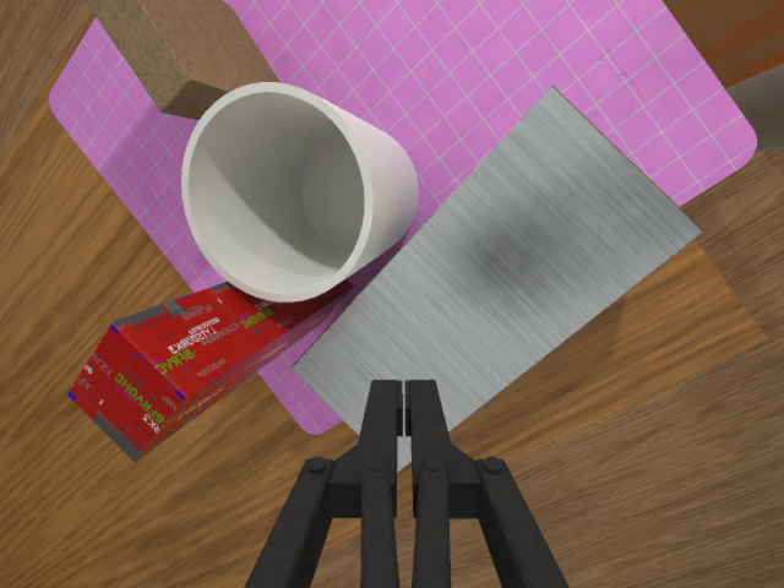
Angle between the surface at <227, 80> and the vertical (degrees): 0°
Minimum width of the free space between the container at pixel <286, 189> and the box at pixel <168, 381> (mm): 4 millimetres
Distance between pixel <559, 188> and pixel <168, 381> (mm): 215 millimetres
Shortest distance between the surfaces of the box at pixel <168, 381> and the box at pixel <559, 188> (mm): 15 millimetres
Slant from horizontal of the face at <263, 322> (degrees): 90°
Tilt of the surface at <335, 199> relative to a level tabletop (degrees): 0°
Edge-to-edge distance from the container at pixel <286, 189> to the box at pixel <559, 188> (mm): 10 millimetres
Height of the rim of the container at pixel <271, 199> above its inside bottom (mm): 134 millimetres
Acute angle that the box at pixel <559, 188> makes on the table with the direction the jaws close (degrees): 47°
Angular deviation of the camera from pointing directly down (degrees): 21°
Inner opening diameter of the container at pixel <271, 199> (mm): 109 millimetres
